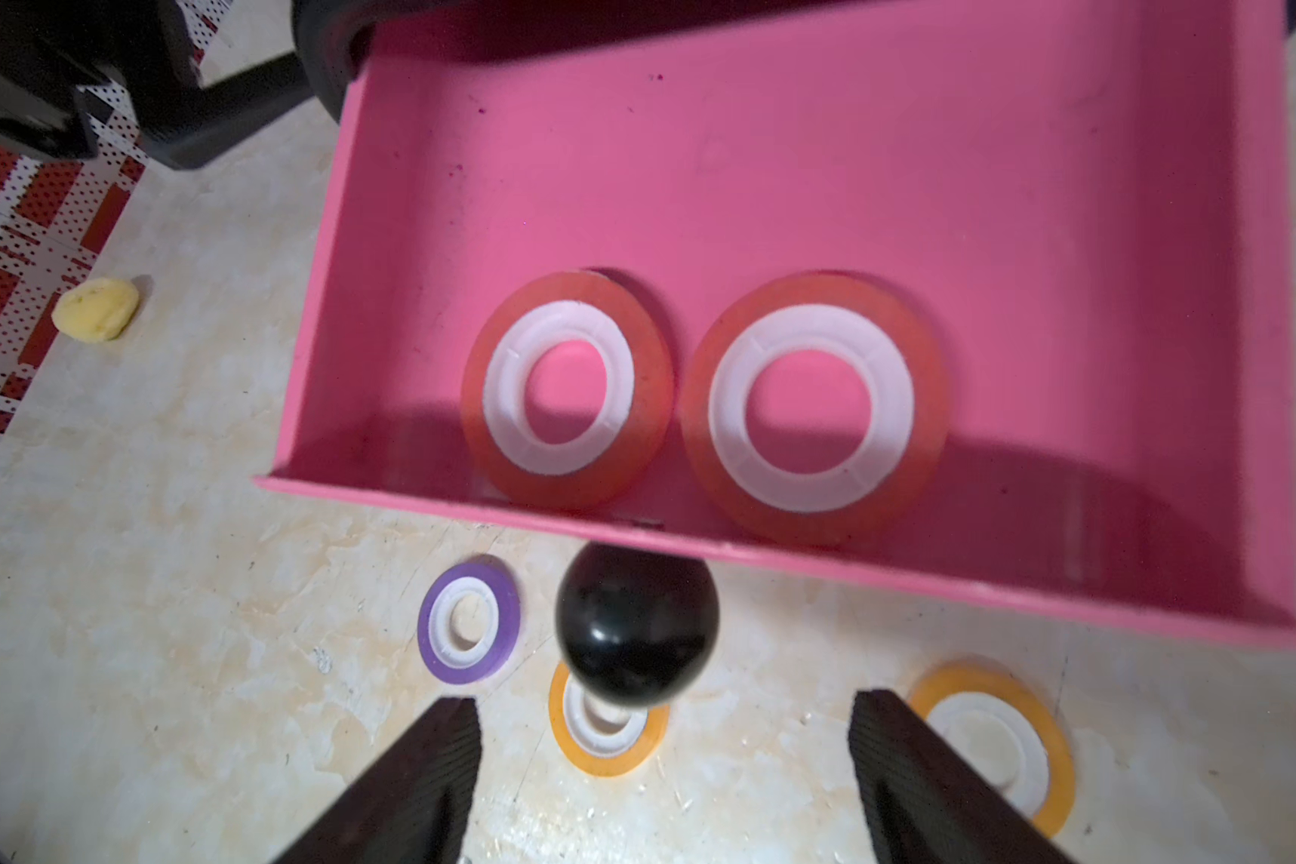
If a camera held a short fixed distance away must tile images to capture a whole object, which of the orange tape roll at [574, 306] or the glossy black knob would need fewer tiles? the glossy black knob
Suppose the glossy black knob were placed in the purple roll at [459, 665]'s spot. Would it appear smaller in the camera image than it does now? yes
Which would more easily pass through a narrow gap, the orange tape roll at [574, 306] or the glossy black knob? the glossy black knob
